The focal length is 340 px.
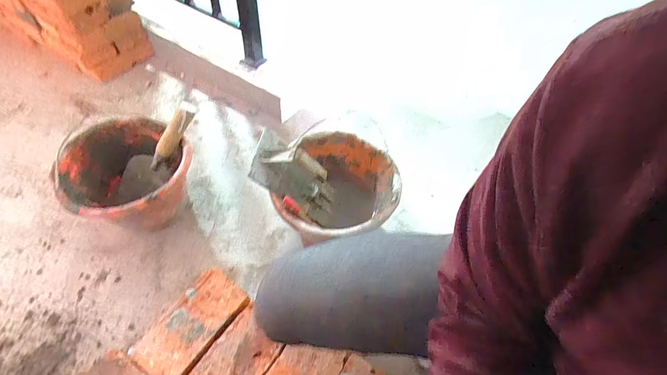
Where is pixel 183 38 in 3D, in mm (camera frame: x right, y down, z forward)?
(-406, -402, 929)

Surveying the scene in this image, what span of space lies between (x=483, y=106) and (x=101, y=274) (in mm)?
1132

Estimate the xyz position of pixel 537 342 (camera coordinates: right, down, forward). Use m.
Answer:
(0.179, 0.136, 0.303)

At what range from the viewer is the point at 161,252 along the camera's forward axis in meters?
0.720

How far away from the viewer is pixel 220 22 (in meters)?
0.870

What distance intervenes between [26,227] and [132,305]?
12.27 inches

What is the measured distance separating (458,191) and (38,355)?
1301mm

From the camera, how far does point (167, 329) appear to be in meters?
0.591

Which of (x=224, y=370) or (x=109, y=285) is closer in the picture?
(x=224, y=370)

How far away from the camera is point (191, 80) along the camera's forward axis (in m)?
1.017

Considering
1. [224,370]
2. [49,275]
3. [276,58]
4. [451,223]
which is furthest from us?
[451,223]

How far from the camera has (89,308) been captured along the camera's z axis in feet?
2.131

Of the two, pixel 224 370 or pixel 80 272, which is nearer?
pixel 224 370

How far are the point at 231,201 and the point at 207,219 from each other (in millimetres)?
65

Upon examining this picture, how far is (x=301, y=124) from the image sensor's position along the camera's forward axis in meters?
0.995

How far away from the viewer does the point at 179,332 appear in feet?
1.941

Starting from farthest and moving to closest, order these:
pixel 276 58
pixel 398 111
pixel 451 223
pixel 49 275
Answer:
pixel 451 223, pixel 398 111, pixel 276 58, pixel 49 275

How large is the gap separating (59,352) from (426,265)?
25.64 inches

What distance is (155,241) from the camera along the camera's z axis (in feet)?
2.393

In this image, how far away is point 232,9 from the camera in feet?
2.674

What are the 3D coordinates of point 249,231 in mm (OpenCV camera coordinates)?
(-187, 97, 765)

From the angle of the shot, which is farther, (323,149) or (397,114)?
(397,114)

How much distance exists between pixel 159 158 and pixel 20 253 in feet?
1.139
